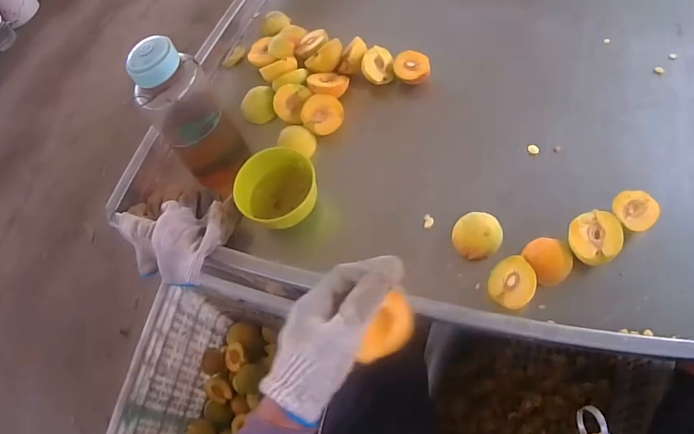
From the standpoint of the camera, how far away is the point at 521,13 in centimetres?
76.5

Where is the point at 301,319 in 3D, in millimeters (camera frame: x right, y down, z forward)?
(-37, 82, 379)

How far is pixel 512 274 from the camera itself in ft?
1.783

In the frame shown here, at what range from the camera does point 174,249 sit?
600mm

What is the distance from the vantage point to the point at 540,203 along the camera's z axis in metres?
0.612

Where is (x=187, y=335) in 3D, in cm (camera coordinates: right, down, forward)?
(-30.5, 23.6, 88.5)

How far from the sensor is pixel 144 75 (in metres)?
0.530

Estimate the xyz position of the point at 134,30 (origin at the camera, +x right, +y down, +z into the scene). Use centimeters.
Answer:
(-87.5, -70.9, 172.1)

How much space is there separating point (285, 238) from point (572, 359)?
60.8 centimetres

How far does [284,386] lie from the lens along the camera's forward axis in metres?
0.355

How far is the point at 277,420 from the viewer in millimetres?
359

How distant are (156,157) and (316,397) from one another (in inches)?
21.79

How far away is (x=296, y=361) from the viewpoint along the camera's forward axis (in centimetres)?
36.1

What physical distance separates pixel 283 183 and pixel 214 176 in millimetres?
124

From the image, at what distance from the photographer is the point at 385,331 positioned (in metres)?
0.406
